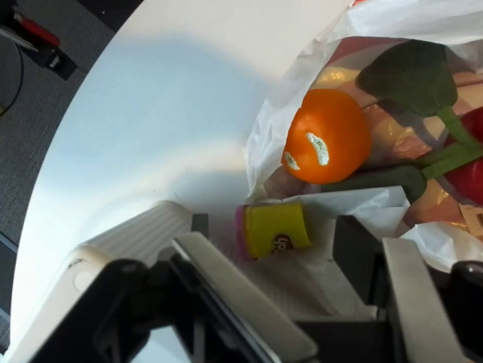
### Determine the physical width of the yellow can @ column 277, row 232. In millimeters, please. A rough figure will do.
The yellow can @ column 277, row 232: about 55 mm.

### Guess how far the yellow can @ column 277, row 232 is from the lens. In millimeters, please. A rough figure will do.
The yellow can @ column 277, row 232 sits about 296 mm away.

